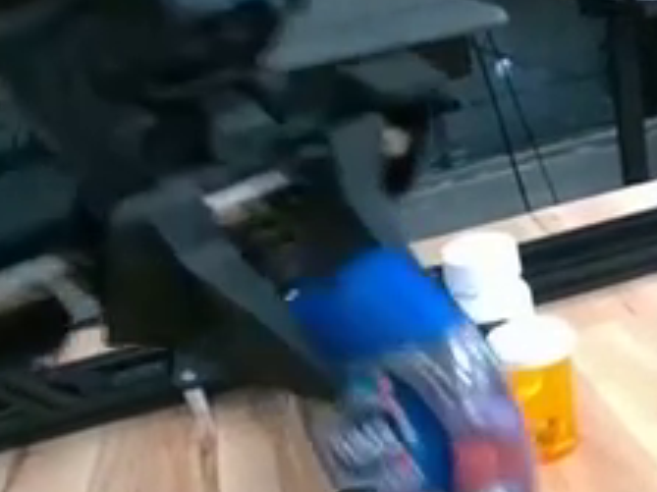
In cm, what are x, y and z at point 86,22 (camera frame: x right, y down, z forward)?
(-5.7, -5.4, 25.7)

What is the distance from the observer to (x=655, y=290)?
62.9 cm

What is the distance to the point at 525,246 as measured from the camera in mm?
717

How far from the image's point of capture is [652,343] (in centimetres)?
55.9

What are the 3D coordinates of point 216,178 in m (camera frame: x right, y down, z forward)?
(-0.029, -0.018, 0.273)

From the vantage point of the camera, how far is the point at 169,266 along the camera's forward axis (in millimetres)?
262

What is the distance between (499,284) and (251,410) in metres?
0.19

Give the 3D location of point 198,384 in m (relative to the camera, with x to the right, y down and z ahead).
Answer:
(-0.080, 0.090, 0.628)

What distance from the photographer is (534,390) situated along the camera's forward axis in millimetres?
461

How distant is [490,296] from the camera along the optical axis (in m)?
0.51

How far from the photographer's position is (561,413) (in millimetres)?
469

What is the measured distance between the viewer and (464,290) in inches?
20.14

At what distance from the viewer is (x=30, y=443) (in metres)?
0.63
